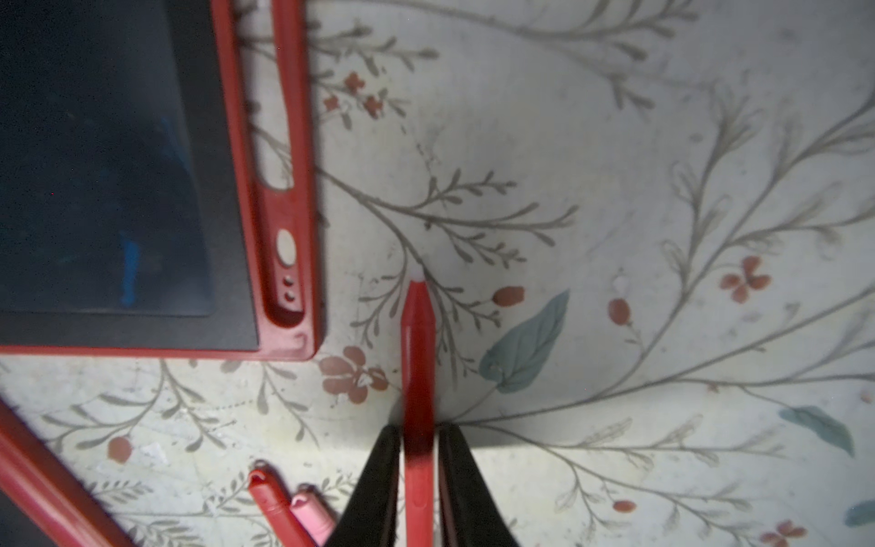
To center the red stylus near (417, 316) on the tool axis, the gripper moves 0.2 cm to the left and 4.1 cm up.
